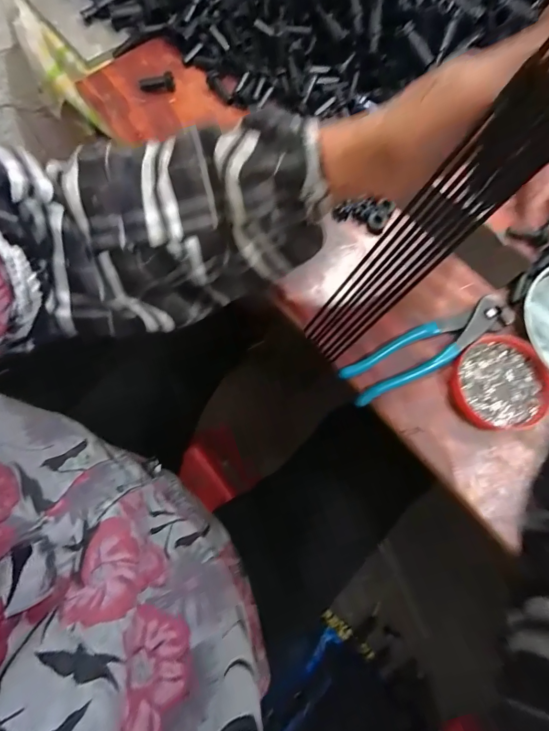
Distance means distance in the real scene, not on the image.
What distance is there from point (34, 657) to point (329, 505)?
0.398m

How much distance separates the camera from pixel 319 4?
1.351 ft

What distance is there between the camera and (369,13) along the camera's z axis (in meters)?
0.389

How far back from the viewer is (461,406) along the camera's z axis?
333 millimetres

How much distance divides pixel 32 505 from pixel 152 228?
0.167 metres

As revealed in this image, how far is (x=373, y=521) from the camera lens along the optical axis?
19.42 inches

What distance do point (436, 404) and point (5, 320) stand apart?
32.0 centimetres

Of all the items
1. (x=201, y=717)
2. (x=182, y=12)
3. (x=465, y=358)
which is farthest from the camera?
(x=182, y=12)

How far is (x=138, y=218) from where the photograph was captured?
0.221m

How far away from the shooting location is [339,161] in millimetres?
224

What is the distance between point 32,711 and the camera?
15.3cm

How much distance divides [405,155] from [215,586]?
0.284 metres

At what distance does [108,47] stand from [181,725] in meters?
0.633

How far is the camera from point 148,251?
229 millimetres

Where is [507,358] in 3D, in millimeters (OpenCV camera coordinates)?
(210, -8, 340)

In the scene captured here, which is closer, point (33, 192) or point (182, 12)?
point (33, 192)

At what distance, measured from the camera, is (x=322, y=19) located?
41.5 cm

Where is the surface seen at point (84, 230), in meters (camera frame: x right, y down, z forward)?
(-0.114, -0.082, 0.228)

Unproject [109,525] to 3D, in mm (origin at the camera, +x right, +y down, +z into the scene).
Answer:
(-92, 89, 221)

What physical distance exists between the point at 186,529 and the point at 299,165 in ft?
0.844

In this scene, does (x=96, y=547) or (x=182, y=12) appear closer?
(x=96, y=547)

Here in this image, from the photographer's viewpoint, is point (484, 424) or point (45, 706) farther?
point (484, 424)

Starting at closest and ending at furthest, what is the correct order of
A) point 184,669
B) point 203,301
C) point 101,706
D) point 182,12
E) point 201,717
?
1. point 101,706
2. point 201,717
3. point 184,669
4. point 203,301
5. point 182,12
